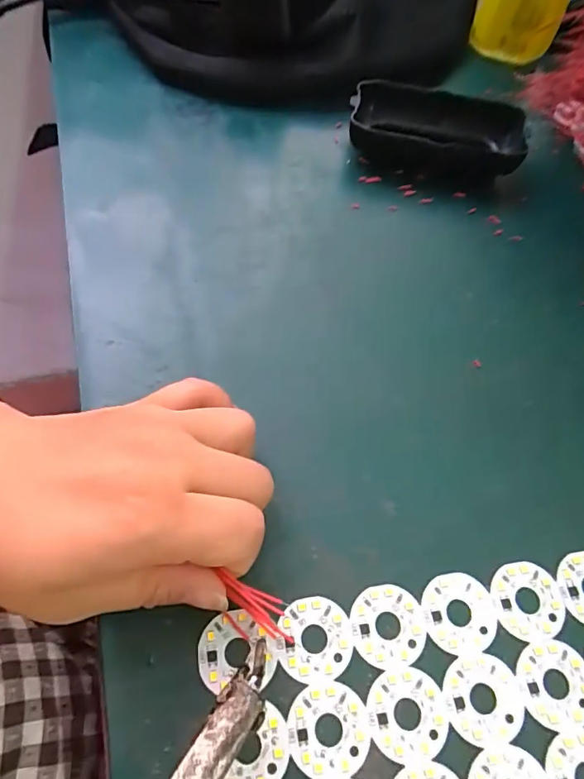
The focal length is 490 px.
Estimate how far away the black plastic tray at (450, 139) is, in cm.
31.6
